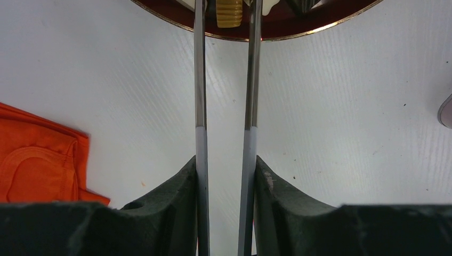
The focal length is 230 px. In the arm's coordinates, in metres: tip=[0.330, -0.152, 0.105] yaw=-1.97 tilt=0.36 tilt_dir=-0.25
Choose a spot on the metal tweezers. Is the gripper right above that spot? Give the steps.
Metal tweezers: at (248, 167)
Going straight down, the gripper lands at: (232, 100)
Gap right in the picture ≈ 0.013 m
Gap up in the picture ≈ 0.018 m (as if seen from straight overhead; perspective puts the point's pixel below the landing spot)
Picture right, in the arm's axes = (cos(yaw), sin(yaw)) = (cos(-1.97), sin(-1.97)) = (-0.389, -0.921)
Picture up, in the arm's axes = (-sin(yaw), cos(yaw)) = (0.921, -0.389)
Move = gap right × picture right + gap up × picture up = 0.013 × (-0.389, -0.921) + 0.018 × (0.921, -0.389) = (0.012, -0.019) m
New position = tip + move = (0.330, -0.152) + (0.012, -0.019) = (0.342, -0.171) m
Distance to move = √(0.012² + (-0.019)²) = 0.022 m
Lined up (within 0.02 m)? 0.022 ≥ 0.02, so no
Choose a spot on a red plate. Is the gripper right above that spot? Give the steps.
Red plate: at (284, 26)
Going straight down, the gripper lands at: (232, 100)
Gap right in the picture ≈ 0.041 m
Gap up in the picture ≈ 0.070 m
Picture right, in the arm's axes = (cos(yaw), sin(yaw)) = (cos(-1.97), sin(-1.97)) = (-0.389, -0.921)
Picture up, in the arm's axes = (-sin(yaw), cos(yaw)) = (0.921, -0.389)
Move = gap right × picture right + gap up × picture up = 0.041 × (-0.389, -0.921) + 0.070 × (0.921, -0.389) = (0.049, -0.065) m
New position = tip + move = (0.330, -0.152) + (0.049, -0.065) = (0.379, -0.217) m
Distance to move = √(0.049² + (-0.065)²) = 0.081 m
Lined up (within 0.02 m)? 0.081 ≥ 0.02, so no
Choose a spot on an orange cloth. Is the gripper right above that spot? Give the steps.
Orange cloth: at (44, 148)
Going straight down, the gripper lands at: (232, 100)
Gap right in the picture ≈ -0.197 m
Gap up in the picture ≈ -0.045 m
Picture right, in the arm's axes = (cos(yaw), sin(yaw)) = (cos(-1.97), sin(-1.97)) = (-0.389, -0.921)
Picture up, in the arm's axes = (-sin(yaw), cos(yaw)) = (0.921, -0.389)
Move = gap right × picture right + gap up × picture up = -0.197 × (-0.389, -0.921) + (-0.045) × (0.921, -0.389) = (0.035, 0.199) m
New position = tip + move = (0.330, -0.152) + (0.035, 0.199) = (0.365, 0.047) m
Distance to move = √(0.035² + 0.199²) = 0.202 m
Lined up (within 0.02 m)? 0.202 ≥ 0.02, so no
